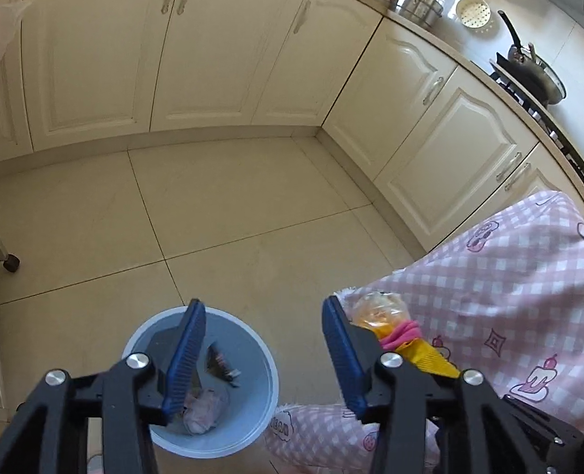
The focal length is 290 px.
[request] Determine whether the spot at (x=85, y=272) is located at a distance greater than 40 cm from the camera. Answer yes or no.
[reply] yes
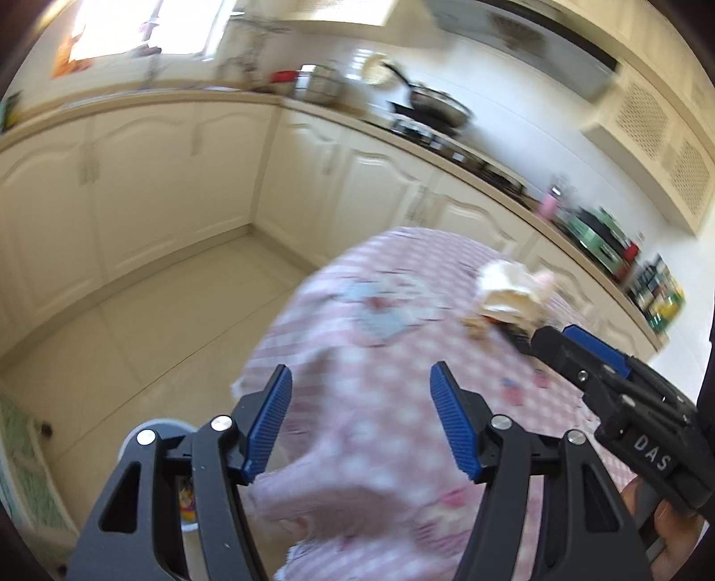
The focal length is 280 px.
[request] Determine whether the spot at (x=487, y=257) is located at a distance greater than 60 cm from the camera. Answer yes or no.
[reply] no
